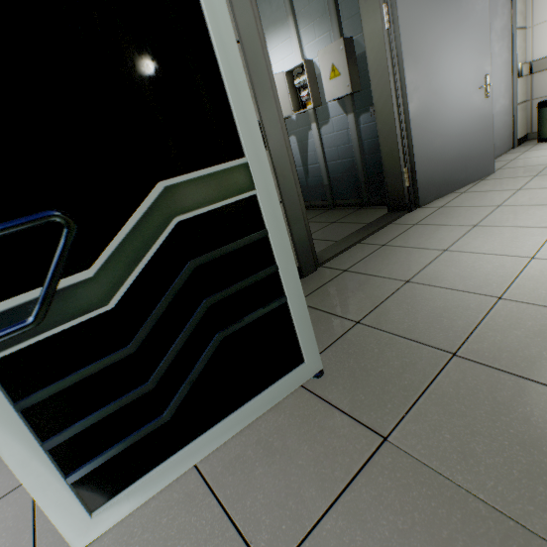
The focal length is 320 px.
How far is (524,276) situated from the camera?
1661mm

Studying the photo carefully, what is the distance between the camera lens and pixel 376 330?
1.60m

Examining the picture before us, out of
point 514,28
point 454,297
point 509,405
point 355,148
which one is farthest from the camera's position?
point 514,28

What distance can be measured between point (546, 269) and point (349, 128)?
103 inches

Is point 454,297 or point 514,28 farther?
point 514,28

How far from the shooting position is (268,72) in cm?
198

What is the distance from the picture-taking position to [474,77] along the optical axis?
312cm

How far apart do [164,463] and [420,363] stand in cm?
104

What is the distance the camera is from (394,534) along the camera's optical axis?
32.6 inches

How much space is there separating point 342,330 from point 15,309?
4.42ft

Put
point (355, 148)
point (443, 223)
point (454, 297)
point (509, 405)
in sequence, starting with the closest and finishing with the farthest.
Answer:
point (509, 405), point (454, 297), point (443, 223), point (355, 148)

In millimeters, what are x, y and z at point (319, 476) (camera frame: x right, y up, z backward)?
(147, -634, -1021)

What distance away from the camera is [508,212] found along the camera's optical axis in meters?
2.51

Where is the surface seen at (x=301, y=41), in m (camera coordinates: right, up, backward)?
(0.33, 2.72, -3.58)

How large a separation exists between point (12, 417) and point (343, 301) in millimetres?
1568

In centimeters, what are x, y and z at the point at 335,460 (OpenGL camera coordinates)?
(20, -60, -105)

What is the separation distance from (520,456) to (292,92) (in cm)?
411

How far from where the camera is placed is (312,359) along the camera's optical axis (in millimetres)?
1396

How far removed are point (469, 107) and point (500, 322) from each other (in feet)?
9.26

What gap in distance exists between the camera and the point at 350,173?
12.7 feet

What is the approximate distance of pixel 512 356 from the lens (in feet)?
4.01

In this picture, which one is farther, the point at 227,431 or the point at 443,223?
the point at 443,223

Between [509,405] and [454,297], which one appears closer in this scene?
[509,405]
